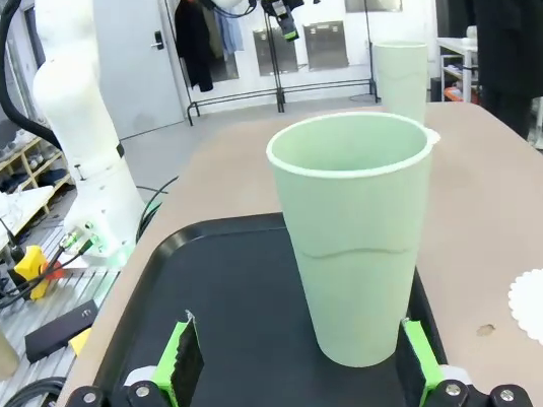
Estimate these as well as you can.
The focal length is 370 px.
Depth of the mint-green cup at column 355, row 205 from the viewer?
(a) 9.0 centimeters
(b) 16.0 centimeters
(b) 16.0 centimeters
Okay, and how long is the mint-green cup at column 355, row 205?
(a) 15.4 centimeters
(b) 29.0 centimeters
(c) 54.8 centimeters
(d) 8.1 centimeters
(a) 15.4 centimeters
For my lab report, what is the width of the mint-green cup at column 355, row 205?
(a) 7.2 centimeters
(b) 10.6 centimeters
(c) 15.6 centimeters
(a) 7.2 centimeters
